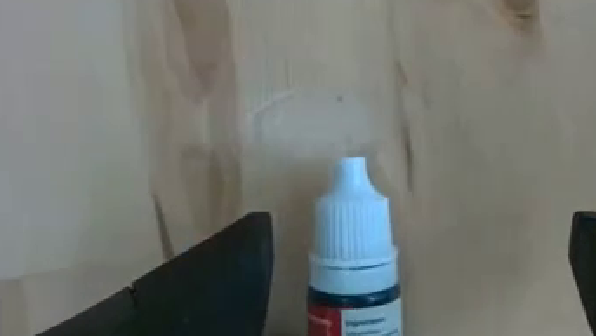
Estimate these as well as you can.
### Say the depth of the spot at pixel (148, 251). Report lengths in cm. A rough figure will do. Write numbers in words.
Thirteen centimetres.

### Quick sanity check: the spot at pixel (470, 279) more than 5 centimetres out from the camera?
Yes.

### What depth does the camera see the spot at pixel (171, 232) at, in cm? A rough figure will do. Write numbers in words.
Thirteen centimetres.

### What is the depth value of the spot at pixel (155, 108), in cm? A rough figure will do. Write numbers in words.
Thirteen centimetres.

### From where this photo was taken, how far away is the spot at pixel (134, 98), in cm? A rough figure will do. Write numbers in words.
Thirteen centimetres.

